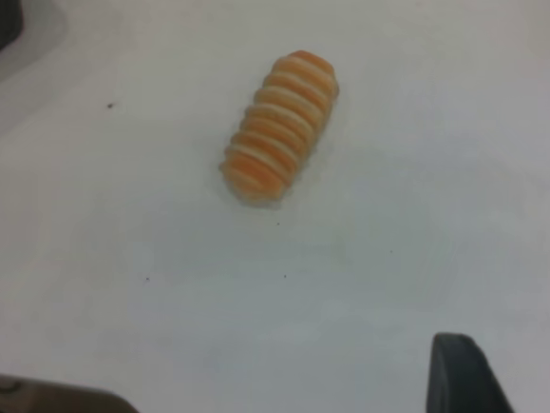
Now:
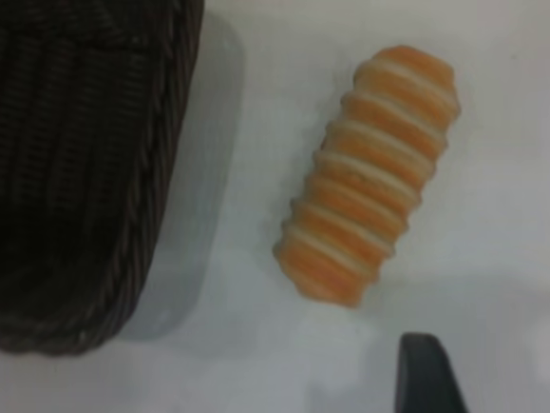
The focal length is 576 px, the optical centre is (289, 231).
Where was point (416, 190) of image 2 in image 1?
[313, 128]
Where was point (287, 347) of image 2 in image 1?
[229, 238]
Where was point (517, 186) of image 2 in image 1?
[380, 140]
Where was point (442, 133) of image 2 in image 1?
[327, 97]
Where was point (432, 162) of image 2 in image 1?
[322, 113]
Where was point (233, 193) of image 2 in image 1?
[191, 145]
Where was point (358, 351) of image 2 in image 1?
[279, 239]
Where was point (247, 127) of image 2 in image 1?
[202, 107]
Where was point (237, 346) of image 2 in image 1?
[192, 239]
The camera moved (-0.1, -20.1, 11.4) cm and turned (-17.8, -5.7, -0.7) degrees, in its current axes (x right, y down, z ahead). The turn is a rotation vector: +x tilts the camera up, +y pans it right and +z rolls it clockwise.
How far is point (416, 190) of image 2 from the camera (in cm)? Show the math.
Same point in image 1: (313, 128)
Lens distortion: small
Without the rotation = (313, 128) rotated by (17.8, 5.7, 0.7) degrees = (380, -76)
Disparity in y = -76 − 190 = -266 px
Pixels from centre = -76 − 231 = -307 px
Depth = (focal length × move down − pixels from centre × move ahead) ÷ disparity = (576 × (-20.1) − (-307) × 11.4) ÷ (-266) = (-11577.6 − (-3499.8)) ÷ (-266) = -8077.8 ÷ (-266) = 30.4 cm
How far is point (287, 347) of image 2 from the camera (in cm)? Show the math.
Same point in image 1: (229, 238)
Lens distortion: small
Without the rotation = (229, 238) rotated by (17.8, 5.7, 0.7) degrees = (287, 54)
Disparity in y = 54 − 347 = -293 px
Pixels from centre = 54 − 231 = -177 px
Depth = (focal length × move down − pixels from centre × move ahead) ÷ disparity = (576 × (-20.1) − (-177) × 11.4) ÷ (-293) = (-11577.6 − (-2017.8)) ÷ (-293) = -9559.8 ÷ (-293) = 32.6 cm
